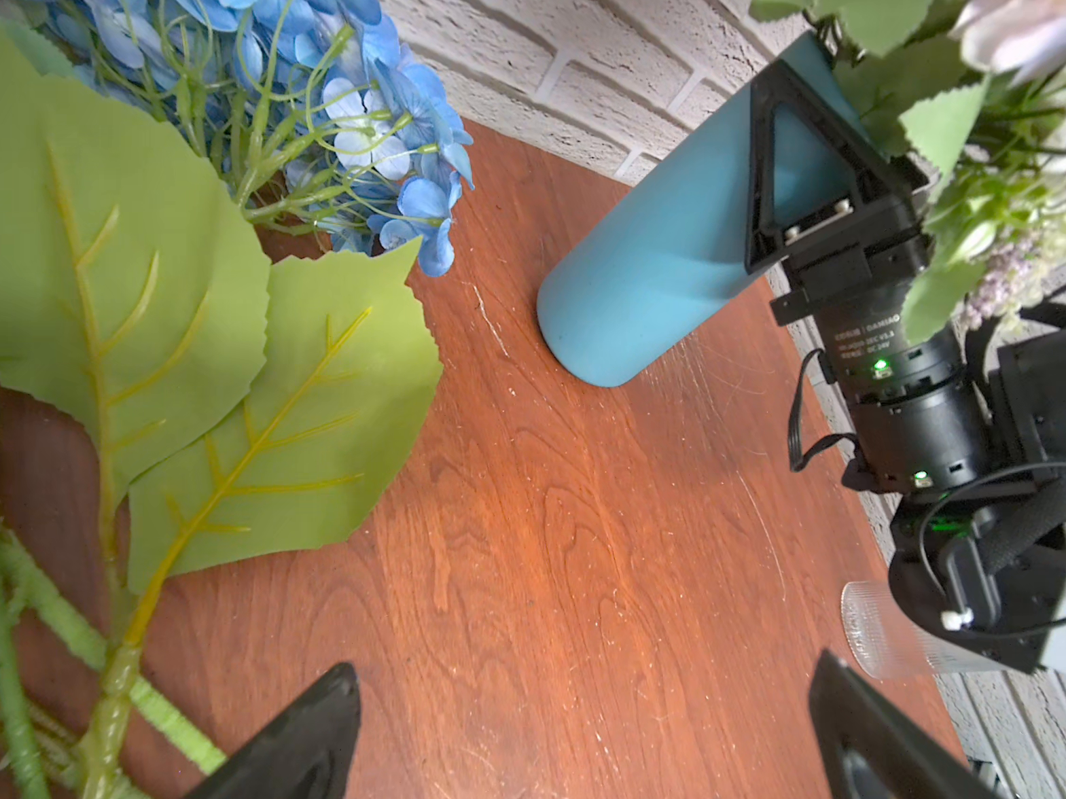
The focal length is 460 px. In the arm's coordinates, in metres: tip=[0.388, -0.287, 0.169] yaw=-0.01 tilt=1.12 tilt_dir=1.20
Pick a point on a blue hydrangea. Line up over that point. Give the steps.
Blue hydrangea: at (342, 87)
Where the gripper would land: (376, 699)
Error right in the picture ≈ -0.088 m
Error up in the picture ≈ 0.232 m
Picture right, in the arm's axes = (cos(yaw), sin(yaw)) = (cos(-0.01), sin(-0.01)) = (1.000, -0.010)
Picture up, in the arm's axes = (-sin(yaw), cos(yaw)) = (0.010, 1.000)
Move = error right · picture right + error up · picture up = -0.088 · (1.000, -0.010) + 0.232 · (0.010, 1.000) = (-0.086, 0.233) m
Goal = tip + move = (0.388, -0.287) + (-0.086, 0.233) = (0.302, -0.054) m
Length of the move = √((-0.086)² + 0.233²) = 0.248 m
Lined up to begin with (within 0.02 m)? 0.248 ≥ 0.02, so no
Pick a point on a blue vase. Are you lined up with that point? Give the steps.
Blue vase: at (652, 263)
Where the gripper would land: (376, 699)
Error right in the picture ≈ 0.080 m
Error up in the picture ≈ 0.206 m
Picture right, in the arm's axes = (cos(yaw), sin(yaw)) = (cos(-0.01), sin(-0.01)) = (1.000, -0.010)
Picture up, in the arm's axes = (-sin(yaw), cos(yaw)) = (0.010, 1.000)
Move = error right · picture right + error up · picture up = 0.080 · (1.000, -0.010) + 0.206 · (0.010, 1.000) = (0.082, 0.205) m
Goal = tip + move = (0.388, -0.287) + (0.082, 0.205) = (0.470, -0.082) m
Length of the move = √(0.082² + 0.205²) = 0.221 m
Lined up (within 0.02 m)? 0.221 ≥ 0.02, so no
